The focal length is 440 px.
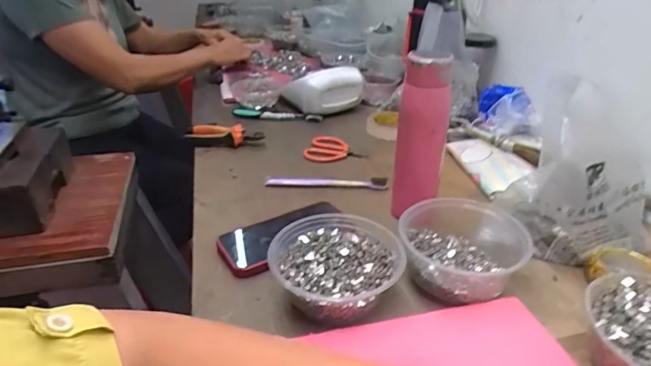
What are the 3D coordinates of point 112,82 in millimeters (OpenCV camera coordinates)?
(-505, -239, 1050)

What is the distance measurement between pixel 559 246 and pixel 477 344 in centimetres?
18.1

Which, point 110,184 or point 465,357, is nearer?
point 465,357

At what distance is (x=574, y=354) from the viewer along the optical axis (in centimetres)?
43.0

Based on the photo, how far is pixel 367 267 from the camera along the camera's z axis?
451 millimetres

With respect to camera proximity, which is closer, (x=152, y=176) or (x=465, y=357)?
(x=465, y=357)

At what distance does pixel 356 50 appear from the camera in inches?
45.27

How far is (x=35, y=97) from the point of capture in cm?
103.2

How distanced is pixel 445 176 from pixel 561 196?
0.275 metres

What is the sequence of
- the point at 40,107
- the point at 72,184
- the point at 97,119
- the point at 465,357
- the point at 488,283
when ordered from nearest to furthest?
the point at 465,357 < the point at 488,283 < the point at 72,184 < the point at 40,107 < the point at 97,119

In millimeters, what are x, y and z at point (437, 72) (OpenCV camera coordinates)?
(129, -127, 511)

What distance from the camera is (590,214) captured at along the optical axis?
19.04 inches

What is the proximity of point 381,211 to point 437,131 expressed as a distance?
0.498 feet

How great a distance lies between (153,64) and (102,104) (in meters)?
0.202

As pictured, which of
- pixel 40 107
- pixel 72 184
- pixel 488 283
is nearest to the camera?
pixel 488 283

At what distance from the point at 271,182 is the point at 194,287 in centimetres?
22.9

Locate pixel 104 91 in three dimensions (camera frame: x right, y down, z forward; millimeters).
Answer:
(-529, -219, 1061)

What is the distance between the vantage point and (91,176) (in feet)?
2.519

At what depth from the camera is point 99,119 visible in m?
1.127

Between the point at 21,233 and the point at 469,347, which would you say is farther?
the point at 21,233

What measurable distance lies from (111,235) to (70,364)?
0.446 meters

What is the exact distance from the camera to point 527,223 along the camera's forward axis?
1.871ft

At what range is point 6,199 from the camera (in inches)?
22.95
